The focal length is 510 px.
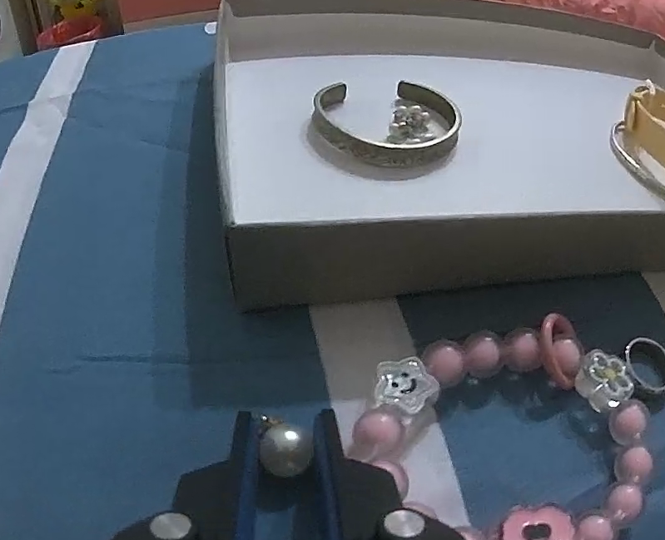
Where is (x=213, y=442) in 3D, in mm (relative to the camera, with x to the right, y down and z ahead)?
(-31, 45, 125)

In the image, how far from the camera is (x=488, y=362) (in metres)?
0.139

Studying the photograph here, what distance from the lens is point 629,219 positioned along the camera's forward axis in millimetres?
147

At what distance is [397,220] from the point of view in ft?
0.440

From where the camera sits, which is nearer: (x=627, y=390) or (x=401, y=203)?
(x=627, y=390)

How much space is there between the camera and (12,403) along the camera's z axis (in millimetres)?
126

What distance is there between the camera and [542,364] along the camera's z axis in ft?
0.459

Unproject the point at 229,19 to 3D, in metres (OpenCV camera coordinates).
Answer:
(-0.057, -0.147, 0.270)

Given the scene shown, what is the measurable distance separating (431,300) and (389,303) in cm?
1.4

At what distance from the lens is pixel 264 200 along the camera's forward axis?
0.616 ft

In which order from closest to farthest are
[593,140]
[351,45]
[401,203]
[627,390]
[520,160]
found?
1. [627,390]
2. [401,203]
3. [520,160]
4. [593,140]
5. [351,45]

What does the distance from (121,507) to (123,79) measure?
0.238 m

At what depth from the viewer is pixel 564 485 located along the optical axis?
12.1 centimetres

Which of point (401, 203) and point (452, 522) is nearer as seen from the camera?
point (452, 522)

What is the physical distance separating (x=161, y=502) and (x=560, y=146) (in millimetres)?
231

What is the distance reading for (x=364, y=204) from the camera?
19.0cm

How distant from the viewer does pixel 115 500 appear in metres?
0.111

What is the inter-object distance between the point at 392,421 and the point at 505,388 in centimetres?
4.0

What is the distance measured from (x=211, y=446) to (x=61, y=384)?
0.051m

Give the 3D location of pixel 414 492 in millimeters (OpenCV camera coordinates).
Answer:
(22, 55, 119)

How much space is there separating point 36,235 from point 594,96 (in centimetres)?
31.3

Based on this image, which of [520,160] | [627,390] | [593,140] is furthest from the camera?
[593,140]

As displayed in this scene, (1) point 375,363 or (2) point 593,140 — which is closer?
(1) point 375,363
